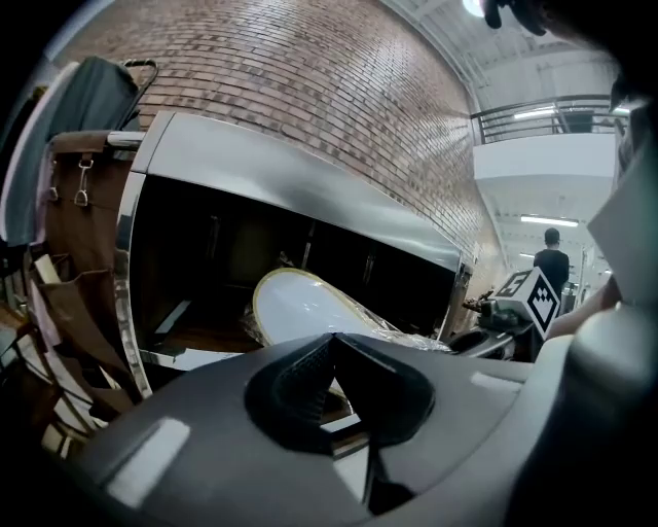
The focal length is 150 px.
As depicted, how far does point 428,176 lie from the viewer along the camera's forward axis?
1.058 metres

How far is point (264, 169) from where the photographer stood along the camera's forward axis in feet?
0.490

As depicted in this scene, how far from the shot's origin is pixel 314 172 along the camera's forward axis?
0.175m

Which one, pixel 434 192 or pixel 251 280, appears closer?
pixel 251 280

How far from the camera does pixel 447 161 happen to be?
1.191 m

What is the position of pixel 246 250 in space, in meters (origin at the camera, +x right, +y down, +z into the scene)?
(-0.317, -0.039, 0.549)

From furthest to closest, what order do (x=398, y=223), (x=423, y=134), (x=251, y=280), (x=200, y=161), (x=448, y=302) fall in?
1. (x=423, y=134)
2. (x=251, y=280)
3. (x=448, y=302)
4. (x=398, y=223)
5. (x=200, y=161)

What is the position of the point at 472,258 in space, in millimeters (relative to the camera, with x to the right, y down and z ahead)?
(2103, -30, 1802)

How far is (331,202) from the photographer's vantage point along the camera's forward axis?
0.193 meters

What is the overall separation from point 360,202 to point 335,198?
0.133 ft

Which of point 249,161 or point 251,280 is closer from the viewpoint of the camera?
point 249,161

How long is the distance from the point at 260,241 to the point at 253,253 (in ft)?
0.182

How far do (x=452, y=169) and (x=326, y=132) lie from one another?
58.78 inches

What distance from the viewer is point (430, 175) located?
1.069m

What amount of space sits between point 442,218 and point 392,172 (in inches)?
29.60

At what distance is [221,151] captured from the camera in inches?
4.91

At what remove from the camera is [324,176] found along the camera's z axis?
0.595 feet

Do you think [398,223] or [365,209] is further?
[398,223]

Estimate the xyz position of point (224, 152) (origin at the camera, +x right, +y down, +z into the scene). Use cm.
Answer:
(-11.1, -11.5, 12.6)

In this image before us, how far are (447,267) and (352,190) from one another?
0.373 metres

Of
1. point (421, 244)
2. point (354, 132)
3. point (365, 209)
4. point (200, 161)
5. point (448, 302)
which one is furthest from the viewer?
point (354, 132)

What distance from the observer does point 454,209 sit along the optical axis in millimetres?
1335

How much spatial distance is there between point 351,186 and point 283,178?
3.64 inches
